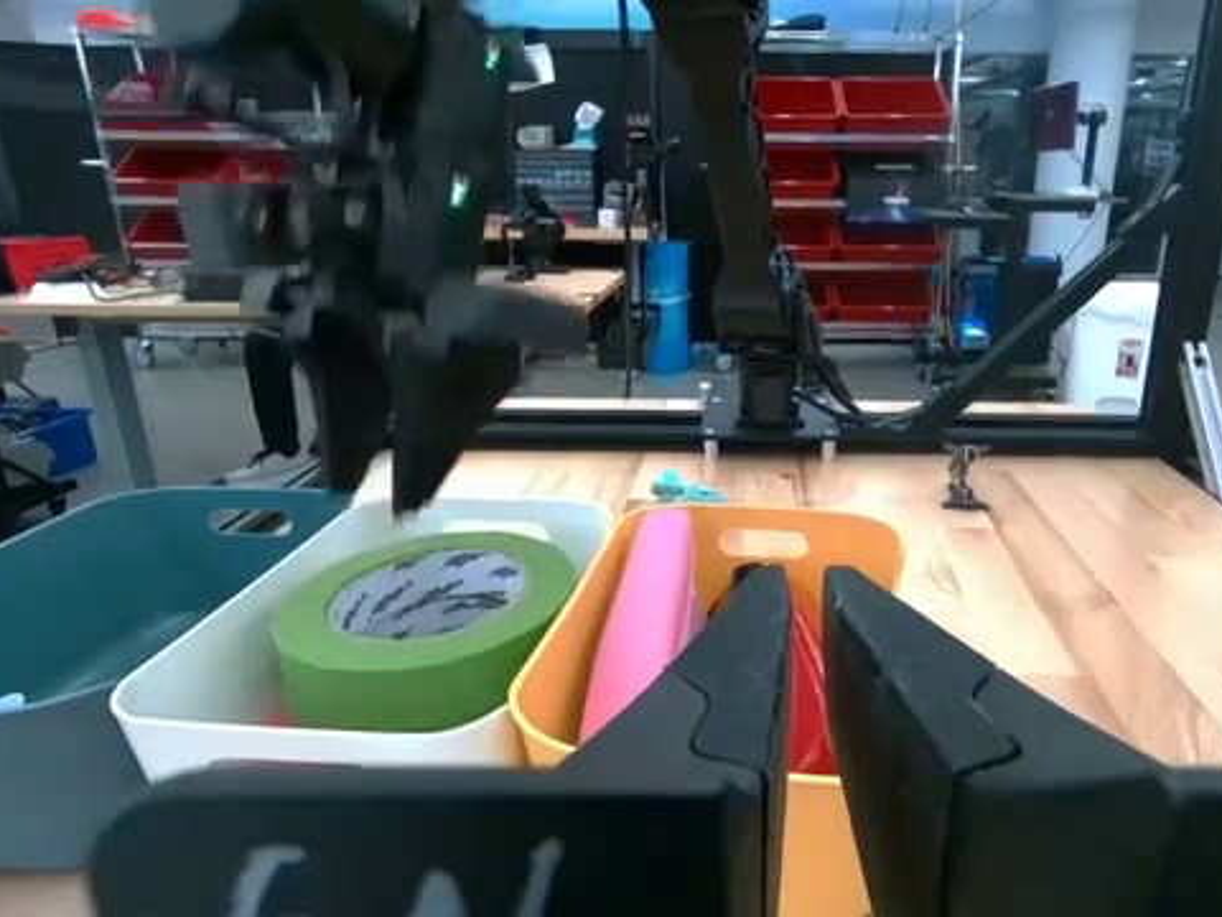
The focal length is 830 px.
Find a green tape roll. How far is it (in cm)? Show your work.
Location: (408, 632)
Edges: (273, 631), (543, 631)
Size in the image = 543 − 273 = 270 px
Physical size ≈ 10.4 cm
Depth = focal length × physical size ÷ size in the image = 830 × 10.4 ÷ 270 = 32.0 cm
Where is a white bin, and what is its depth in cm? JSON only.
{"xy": [194, 701], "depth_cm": 30.2}
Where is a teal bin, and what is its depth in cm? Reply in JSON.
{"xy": [62, 607], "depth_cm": 41.4}
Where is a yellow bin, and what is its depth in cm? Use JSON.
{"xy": [810, 538], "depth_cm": 44.0}
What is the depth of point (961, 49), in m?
3.905
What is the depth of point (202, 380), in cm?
394.3
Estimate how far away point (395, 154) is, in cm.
31.5
